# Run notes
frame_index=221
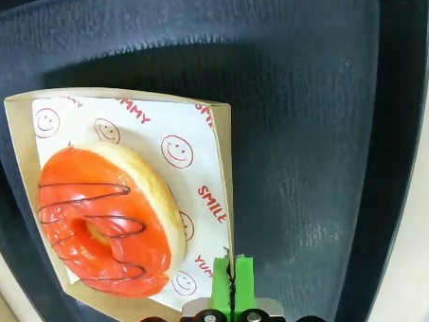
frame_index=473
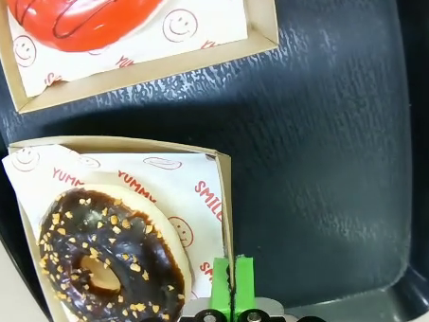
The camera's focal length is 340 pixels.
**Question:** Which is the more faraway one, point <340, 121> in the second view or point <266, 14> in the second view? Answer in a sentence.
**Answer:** That's point <340, 121> in the second view.

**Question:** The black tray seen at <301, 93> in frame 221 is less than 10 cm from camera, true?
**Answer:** No.

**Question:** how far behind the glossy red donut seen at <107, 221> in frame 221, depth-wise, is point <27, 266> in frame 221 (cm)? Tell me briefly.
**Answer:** Looks like 10.3 cm.

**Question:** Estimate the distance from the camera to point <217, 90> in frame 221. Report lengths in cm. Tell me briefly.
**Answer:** Somewhere near 18.2 cm.

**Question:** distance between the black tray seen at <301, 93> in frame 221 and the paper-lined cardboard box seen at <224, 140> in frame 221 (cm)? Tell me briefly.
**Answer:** Best guess: 6.5 cm.

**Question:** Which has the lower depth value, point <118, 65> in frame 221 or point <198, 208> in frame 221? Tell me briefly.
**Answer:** Point <198, 208> in frame 221, by the look of it.

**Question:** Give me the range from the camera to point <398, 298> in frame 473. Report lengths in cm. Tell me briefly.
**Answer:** Roughly 20.8 cm from the viewpoint.

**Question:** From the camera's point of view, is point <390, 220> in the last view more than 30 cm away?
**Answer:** No.

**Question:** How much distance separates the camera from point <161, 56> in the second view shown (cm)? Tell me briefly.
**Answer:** Estimated at 16.1 cm.

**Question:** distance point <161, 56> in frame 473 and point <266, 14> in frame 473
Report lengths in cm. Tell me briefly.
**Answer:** ~5.4 cm

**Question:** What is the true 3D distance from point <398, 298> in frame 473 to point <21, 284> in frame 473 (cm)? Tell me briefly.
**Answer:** 30.2 cm or so.

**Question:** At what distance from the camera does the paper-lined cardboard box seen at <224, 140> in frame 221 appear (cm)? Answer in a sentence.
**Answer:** Its depth is about 13.8 cm.

